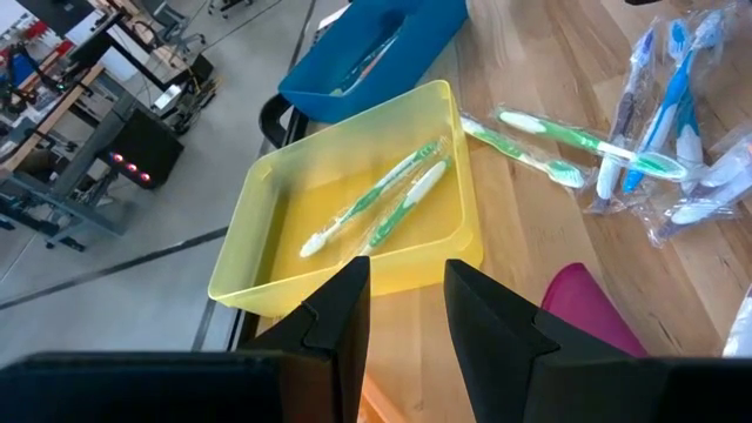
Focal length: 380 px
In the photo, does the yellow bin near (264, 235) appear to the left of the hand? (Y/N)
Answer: Y
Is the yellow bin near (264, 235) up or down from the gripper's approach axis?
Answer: down
